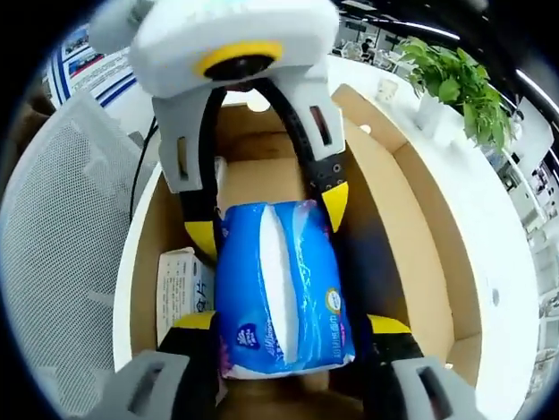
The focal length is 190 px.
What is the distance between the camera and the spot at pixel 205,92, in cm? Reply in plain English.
Looks like 8.1cm.

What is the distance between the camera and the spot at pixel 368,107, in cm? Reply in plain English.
Looks like 19.6cm.

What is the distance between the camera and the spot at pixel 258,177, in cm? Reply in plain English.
Looks like 23.9cm.

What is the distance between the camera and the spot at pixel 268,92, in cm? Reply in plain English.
Looks like 9.7cm.

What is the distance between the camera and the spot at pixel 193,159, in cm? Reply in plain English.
Looks like 10.2cm.

